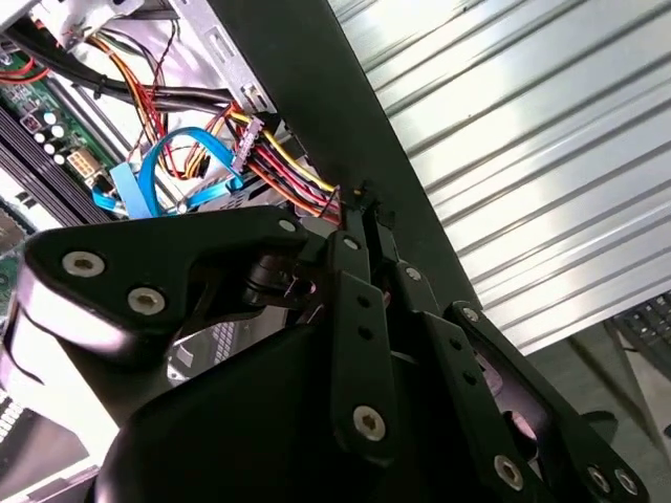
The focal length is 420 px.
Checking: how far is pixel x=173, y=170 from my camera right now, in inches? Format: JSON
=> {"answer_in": 11.0}
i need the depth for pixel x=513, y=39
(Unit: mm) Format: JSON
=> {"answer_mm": 315}
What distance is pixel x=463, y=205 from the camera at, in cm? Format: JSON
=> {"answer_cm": 38.4}
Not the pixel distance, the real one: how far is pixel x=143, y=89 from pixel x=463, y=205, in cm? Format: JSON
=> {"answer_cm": 27.7}
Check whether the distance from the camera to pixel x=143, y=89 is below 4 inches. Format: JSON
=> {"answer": false}
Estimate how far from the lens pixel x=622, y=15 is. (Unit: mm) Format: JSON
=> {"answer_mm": 313}
